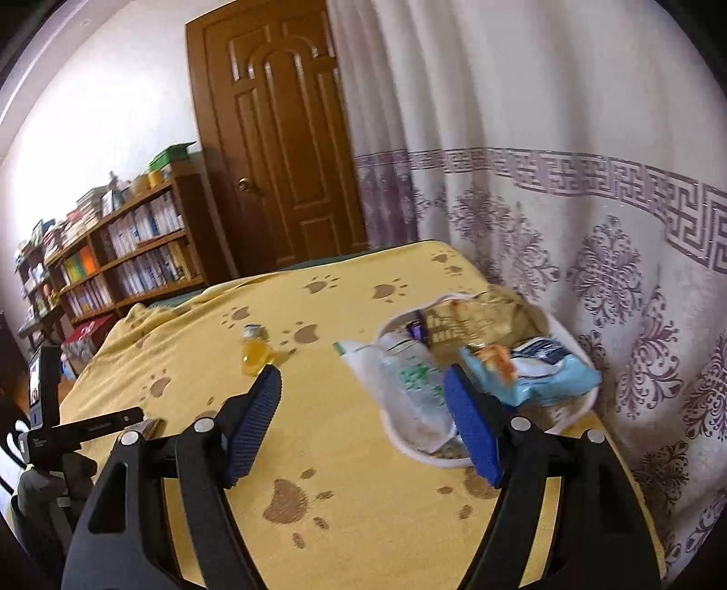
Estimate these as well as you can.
The snack-filled basket seen at (586, 359) appears at a camera distance of 16.0 centimeters.
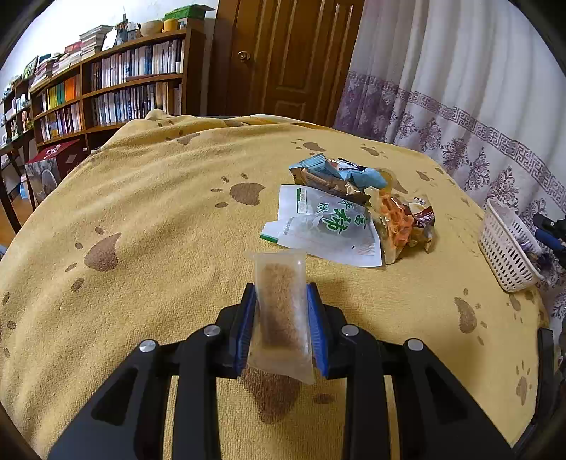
The white-and-green pouch seen at (325, 226) appears at a camera distance of 18.8 centimeters.
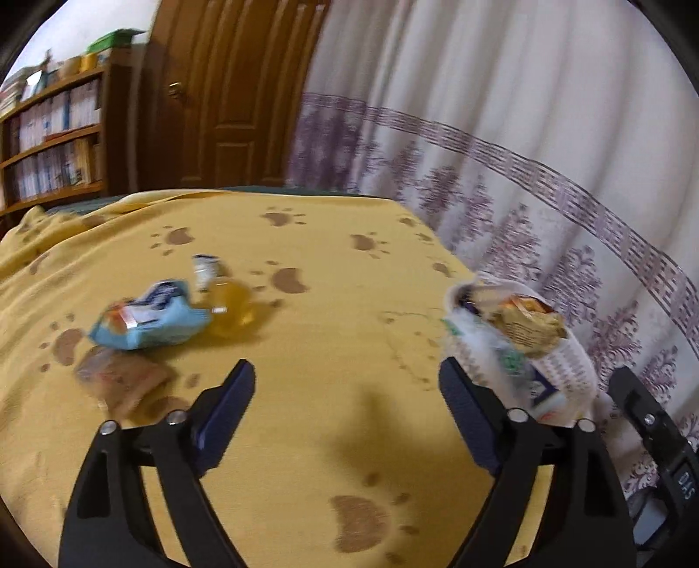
The yellow bottle seen at (227, 299) appears at a camera distance of 20.8 centimeters.
